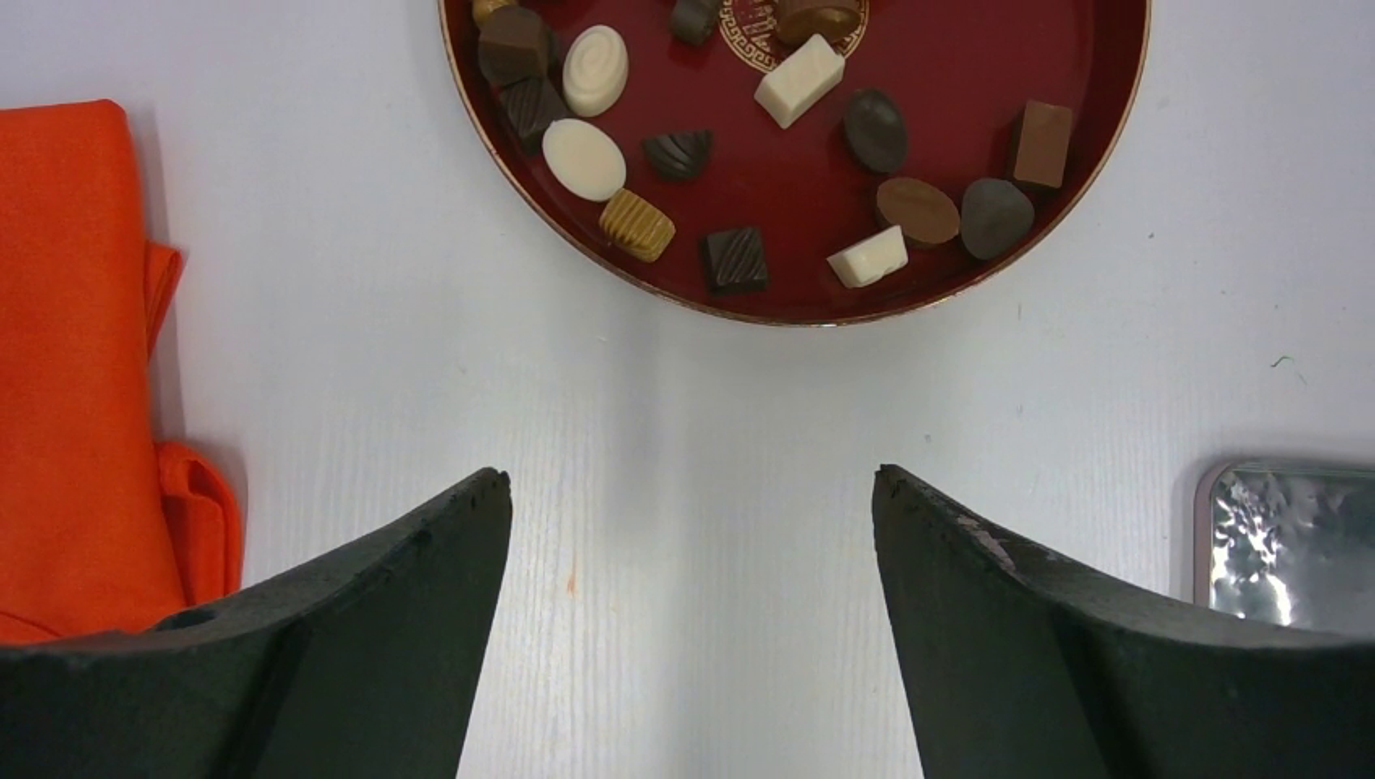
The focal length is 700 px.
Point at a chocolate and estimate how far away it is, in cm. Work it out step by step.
Location: (876, 129)
Opposite edges: (875, 90), (875, 171)
Apparent size = 171 - 90 = 81 px
Physical size ≈ 3.4 cm
Depth = focal length · physical size / apparent size = 700 · 3.4 / 81 = 29.4 cm
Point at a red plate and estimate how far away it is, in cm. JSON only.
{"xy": [967, 57], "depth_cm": 31.4}
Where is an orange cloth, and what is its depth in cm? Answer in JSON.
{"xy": [122, 528], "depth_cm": 27.3}
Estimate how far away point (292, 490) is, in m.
0.29
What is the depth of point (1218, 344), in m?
0.31
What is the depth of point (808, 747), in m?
0.30
